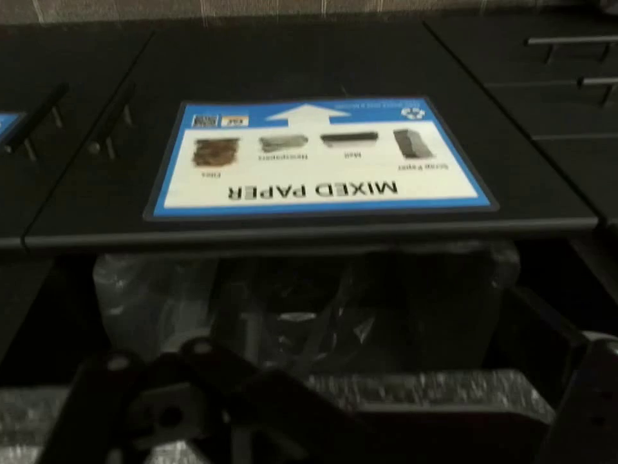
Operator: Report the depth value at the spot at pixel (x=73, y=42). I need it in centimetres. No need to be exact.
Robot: 72cm
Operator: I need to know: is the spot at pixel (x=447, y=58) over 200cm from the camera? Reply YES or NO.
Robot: NO
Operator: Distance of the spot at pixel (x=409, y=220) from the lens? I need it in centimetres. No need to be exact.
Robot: 38cm
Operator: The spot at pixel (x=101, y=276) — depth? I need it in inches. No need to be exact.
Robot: 16in
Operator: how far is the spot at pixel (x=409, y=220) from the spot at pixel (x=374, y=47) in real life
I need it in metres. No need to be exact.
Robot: 0.42m
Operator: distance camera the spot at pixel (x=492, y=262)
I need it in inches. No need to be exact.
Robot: 17in
